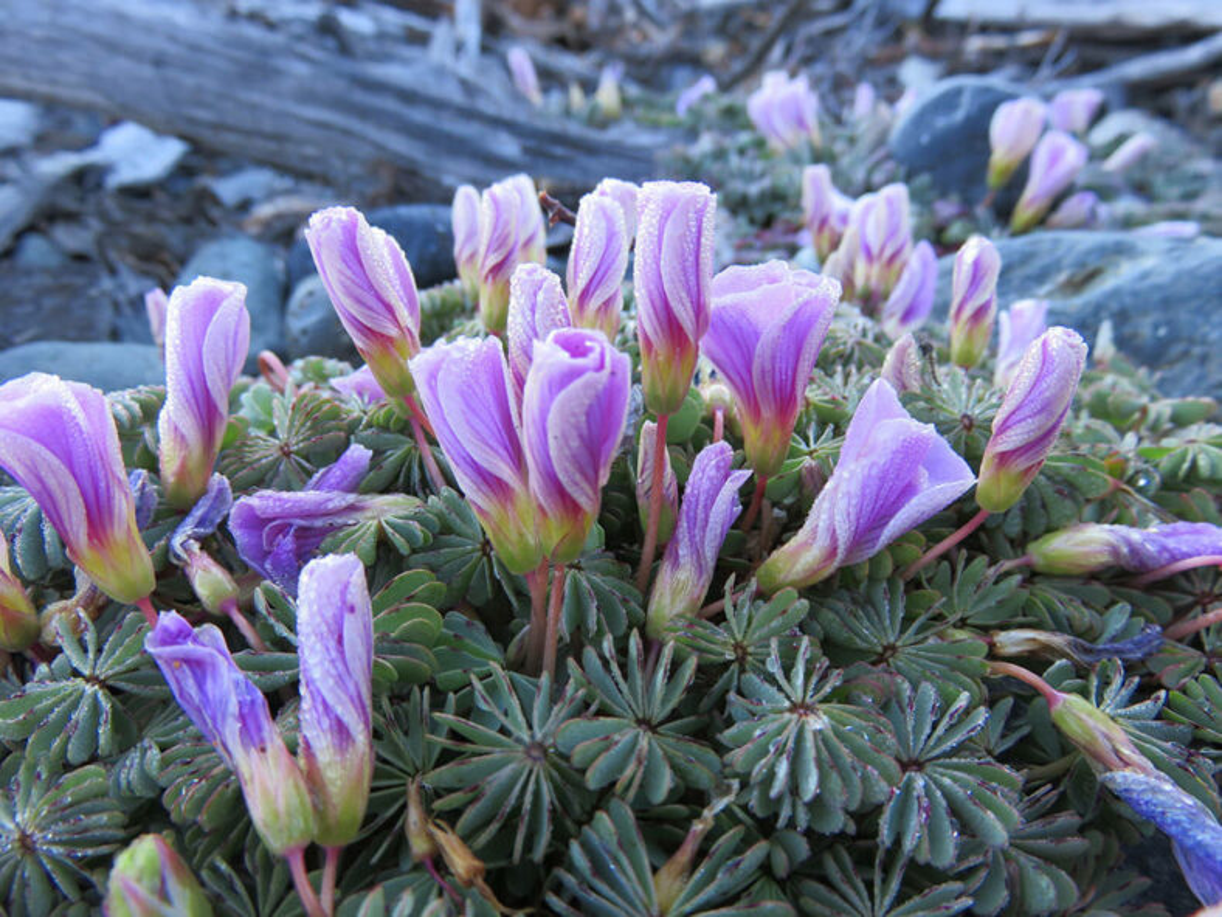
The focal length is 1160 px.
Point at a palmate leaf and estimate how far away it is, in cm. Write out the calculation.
Pixel: (510, 764)
Endpoints: (512, 858), (515, 674)
Size in the image = √((515 - 512)² + (858 - 674)²) = 184 px
True size ≈ 2.0 cm
Distance = focal length · true size / size in the image = 1160 · 2.0 / 184 = 12.6 cm
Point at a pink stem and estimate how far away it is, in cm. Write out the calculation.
Pixel: (653, 505)
Endpoints: (642, 595), (664, 415)
Size in the image = √((664 - 642)² + (595 - 415)²) = 181 px
True size ≈ 2.1 cm
Distance = focal length · true size / size in the image = 1160 · 2.1 / 181 = 13.5 cm
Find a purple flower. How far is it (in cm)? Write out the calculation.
Pixel: (337, 694)
Endpoints: (334, 554), (340, 846)
Size in the image = √((340 - 334)² + (846 - 554)²) = 292 px
True size ≈ 2.8 cm
Distance = focal length · true size / size in the image = 1160 · 2.8 / 292 = 11.1 cm
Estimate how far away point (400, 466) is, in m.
0.159
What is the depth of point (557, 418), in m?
0.107
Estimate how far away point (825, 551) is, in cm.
13.6
